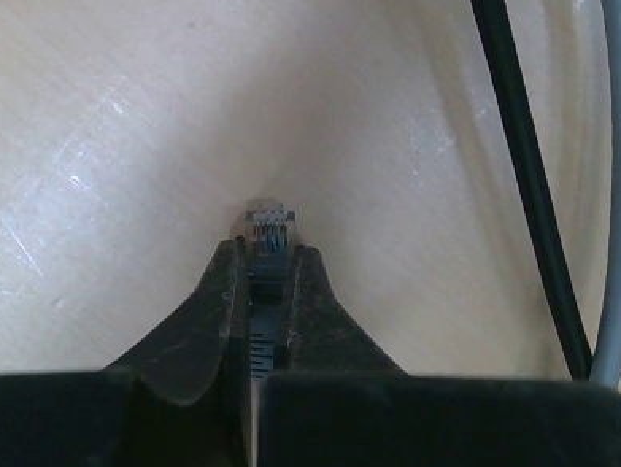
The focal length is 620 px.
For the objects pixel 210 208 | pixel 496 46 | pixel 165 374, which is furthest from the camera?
pixel 210 208

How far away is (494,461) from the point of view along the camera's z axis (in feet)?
0.10

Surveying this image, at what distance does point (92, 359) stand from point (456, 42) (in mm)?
116

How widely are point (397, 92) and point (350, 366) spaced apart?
0.269 feet

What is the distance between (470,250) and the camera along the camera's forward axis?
0.514ft

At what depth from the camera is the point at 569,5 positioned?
142 millimetres

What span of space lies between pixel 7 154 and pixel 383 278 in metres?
0.09

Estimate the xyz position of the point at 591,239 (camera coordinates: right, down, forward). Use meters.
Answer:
(0.072, 0.001, 0.159)

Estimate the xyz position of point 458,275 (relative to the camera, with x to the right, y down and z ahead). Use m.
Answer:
(0.037, 0.010, 0.158)

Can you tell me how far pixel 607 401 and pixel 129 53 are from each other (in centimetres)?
12.6

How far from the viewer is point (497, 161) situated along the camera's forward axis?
5.95 inches

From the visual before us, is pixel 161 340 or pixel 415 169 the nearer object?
pixel 161 340

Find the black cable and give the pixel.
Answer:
(502, 67)

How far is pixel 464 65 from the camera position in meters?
0.14

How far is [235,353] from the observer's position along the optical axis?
8.9 centimetres

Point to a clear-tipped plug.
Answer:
(270, 223)

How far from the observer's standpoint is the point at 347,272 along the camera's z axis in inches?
6.10

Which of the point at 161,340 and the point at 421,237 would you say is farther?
the point at 421,237

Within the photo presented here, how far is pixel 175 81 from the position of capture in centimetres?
13.8
